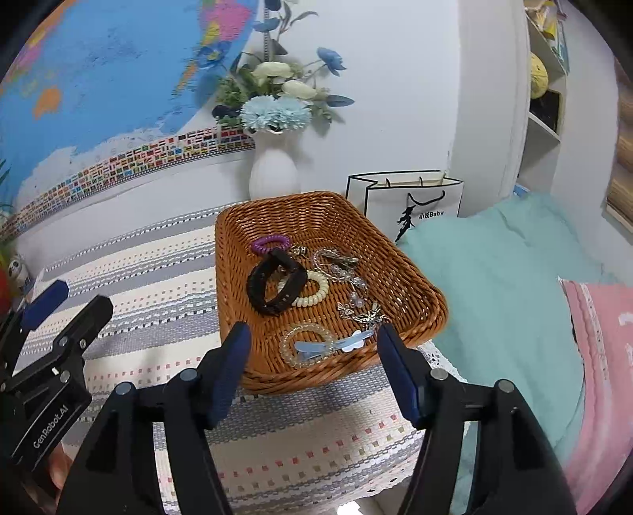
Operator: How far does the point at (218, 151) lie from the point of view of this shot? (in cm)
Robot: 41.6
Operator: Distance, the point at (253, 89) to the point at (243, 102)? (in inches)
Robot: 1.5
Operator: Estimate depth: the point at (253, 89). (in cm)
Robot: 33.8
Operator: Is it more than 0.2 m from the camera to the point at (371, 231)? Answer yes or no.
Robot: yes
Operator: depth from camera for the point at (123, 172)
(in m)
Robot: 0.346
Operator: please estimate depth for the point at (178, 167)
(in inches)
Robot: 15.7
